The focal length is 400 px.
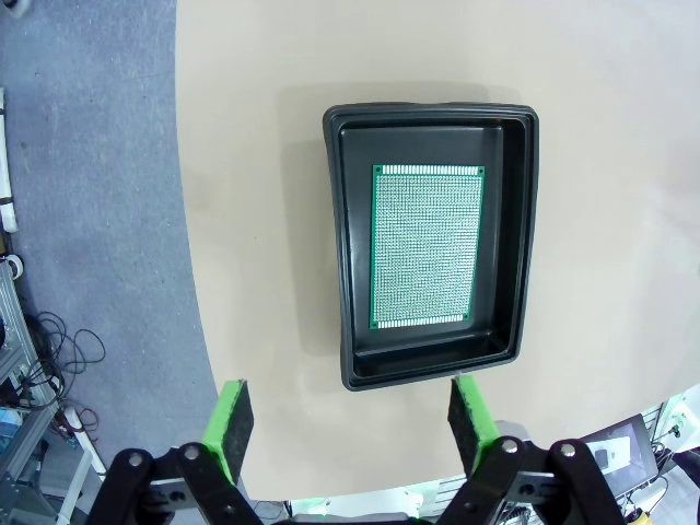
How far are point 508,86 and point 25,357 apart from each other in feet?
4.879

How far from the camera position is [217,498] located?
87 mm

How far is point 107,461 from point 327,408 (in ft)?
5.504

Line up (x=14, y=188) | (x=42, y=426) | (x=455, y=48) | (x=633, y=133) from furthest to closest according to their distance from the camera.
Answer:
(x=42, y=426), (x=14, y=188), (x=633, y=133), (x=455, y=48)

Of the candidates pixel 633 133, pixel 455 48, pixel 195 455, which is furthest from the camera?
pixel 633 133

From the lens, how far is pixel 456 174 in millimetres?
257

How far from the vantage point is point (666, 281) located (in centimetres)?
33.6

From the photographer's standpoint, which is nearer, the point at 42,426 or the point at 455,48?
the point at 455,48

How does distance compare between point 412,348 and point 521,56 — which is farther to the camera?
point 412,348

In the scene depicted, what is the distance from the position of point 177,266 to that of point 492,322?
1.038m

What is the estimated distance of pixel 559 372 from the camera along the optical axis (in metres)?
0.347

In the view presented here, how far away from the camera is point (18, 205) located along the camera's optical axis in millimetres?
951

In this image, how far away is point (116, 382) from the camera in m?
1.235

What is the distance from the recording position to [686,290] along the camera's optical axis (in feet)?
1.149

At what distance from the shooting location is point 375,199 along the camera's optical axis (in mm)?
255

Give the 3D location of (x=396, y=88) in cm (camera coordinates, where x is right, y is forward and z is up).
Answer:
(2.9, 23.3, 11.4)

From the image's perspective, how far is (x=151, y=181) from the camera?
101.3 cm

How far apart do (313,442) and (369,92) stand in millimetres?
285

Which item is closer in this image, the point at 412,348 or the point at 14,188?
the point at 412,348

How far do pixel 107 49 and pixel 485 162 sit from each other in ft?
3.666

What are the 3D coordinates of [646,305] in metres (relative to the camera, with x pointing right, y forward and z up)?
(0.322, 0.342, -0.041)

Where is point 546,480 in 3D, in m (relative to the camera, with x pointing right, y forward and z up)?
(0.055, 0.090, -0.060)

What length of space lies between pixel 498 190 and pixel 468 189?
0.024m
